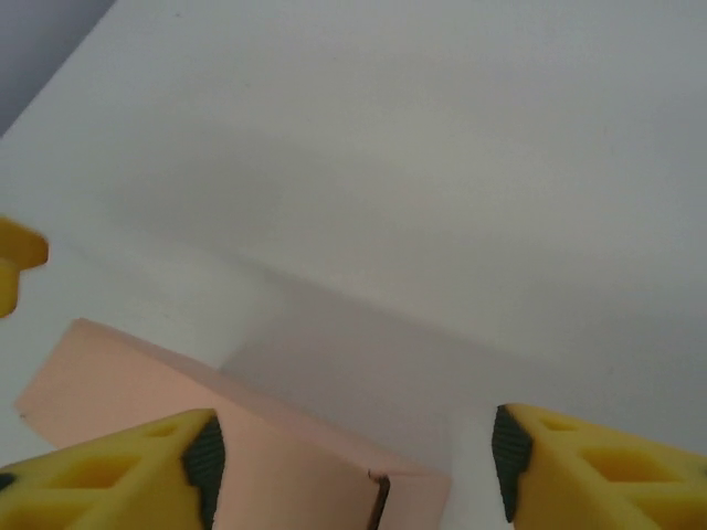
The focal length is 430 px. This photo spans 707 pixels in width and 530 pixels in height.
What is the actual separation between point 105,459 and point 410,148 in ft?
0.845

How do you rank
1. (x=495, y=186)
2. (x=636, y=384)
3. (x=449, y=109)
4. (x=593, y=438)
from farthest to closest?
(x=449, y=109), (x=495, y=186), (x=636, y=384), (x=593, y=438)

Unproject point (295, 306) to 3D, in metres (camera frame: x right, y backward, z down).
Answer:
(-0.037, -0.265, 0.026)

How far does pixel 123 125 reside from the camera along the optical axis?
1.392ft

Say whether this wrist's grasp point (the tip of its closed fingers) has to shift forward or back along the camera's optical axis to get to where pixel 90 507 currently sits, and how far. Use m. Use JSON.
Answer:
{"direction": "back", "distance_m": 0.037}

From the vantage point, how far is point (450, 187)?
266 millimetres

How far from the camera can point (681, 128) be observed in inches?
9.16

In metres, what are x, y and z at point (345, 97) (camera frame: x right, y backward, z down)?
(-0.008, -0.334, -0.129)

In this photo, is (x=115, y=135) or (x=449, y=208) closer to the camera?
(x=449, y=208)

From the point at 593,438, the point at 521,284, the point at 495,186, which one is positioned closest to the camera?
the point at 593,438

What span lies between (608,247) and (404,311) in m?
0.109

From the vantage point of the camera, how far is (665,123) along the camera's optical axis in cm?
23.7

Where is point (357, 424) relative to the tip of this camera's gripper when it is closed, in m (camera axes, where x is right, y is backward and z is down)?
(0.000, -0.127, 0.047)

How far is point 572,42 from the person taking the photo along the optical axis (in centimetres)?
28.3

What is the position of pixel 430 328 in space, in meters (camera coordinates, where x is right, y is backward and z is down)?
(0.040, -0.231, 0.034)

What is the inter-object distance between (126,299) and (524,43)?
0.339m

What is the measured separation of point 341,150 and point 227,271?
0.385ft

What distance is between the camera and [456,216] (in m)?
0.255

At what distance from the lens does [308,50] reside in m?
0.376

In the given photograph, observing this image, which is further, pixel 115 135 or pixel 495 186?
pixel 115 135

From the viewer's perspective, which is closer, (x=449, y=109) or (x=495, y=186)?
(x=495, y=186)

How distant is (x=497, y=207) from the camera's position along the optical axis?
9.81 inches

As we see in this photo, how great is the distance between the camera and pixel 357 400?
8.92 inches

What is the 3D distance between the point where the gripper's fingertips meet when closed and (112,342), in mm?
130

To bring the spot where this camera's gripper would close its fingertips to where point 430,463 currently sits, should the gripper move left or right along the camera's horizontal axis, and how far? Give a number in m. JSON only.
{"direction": "right", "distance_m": 0.034}

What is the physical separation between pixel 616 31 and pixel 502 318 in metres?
0.208

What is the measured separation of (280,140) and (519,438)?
0.298 metres
